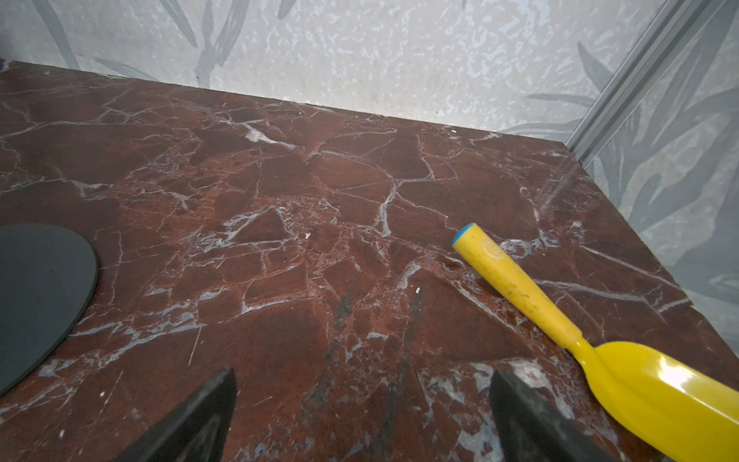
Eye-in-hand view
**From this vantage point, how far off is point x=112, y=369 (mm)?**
Approximately 150 millimeters.

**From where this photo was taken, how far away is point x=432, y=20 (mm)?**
Approximately 342 millimeters.

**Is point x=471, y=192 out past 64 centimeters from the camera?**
No.

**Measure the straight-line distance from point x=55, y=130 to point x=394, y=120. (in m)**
Approximately 0.401 meters.

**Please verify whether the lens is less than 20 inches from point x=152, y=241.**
Yes.

